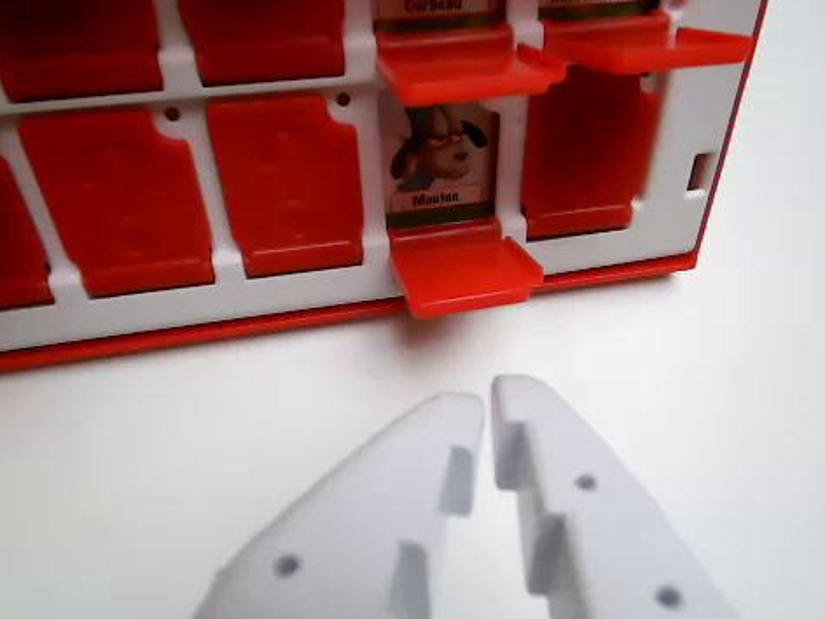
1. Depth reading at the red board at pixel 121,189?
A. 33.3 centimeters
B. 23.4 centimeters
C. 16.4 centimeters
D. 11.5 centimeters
D
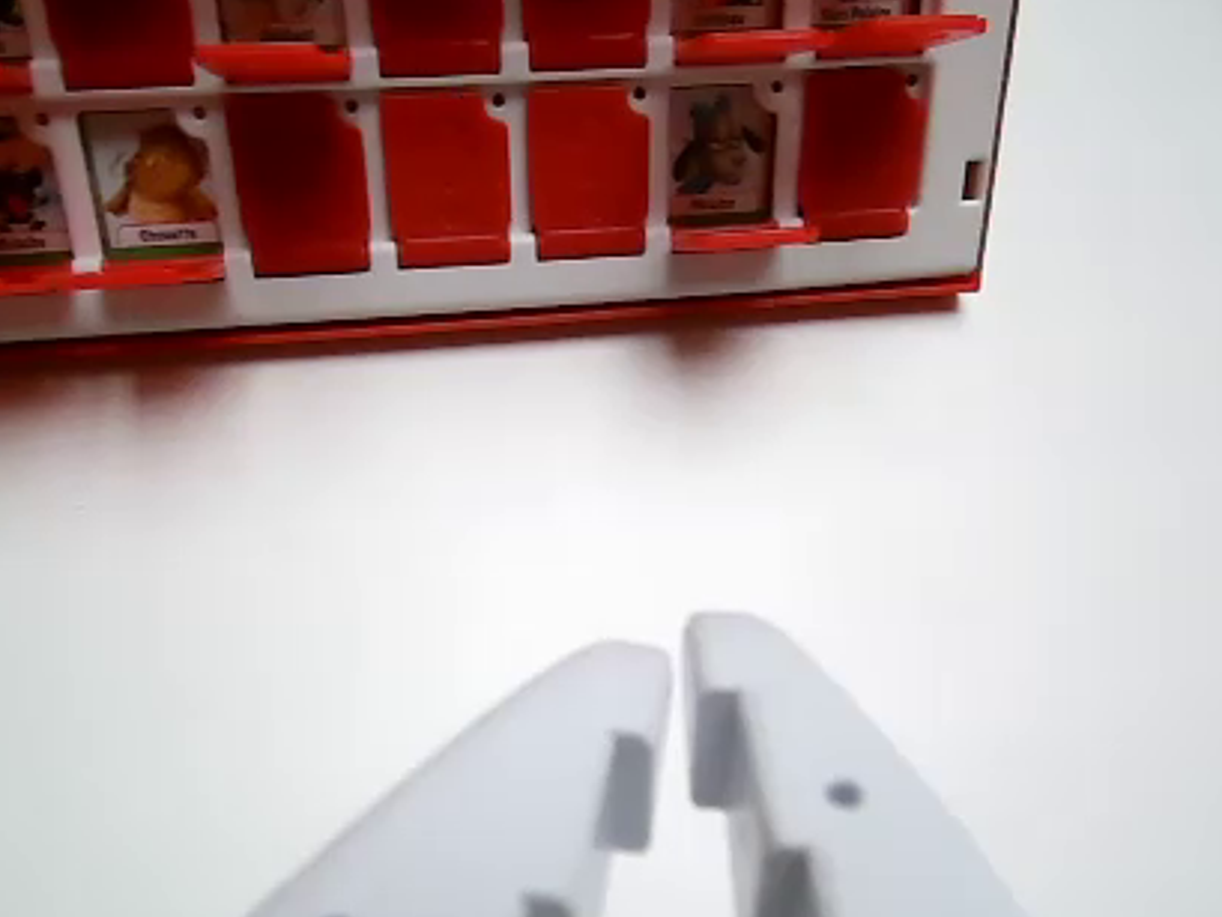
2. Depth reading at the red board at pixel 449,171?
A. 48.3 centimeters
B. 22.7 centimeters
B
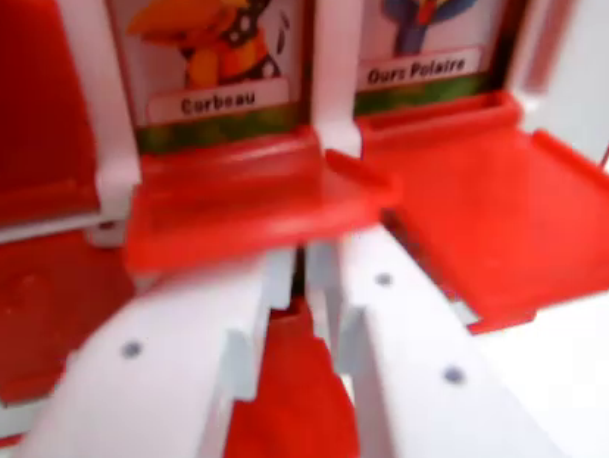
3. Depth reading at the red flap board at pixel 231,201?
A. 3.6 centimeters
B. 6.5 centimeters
B
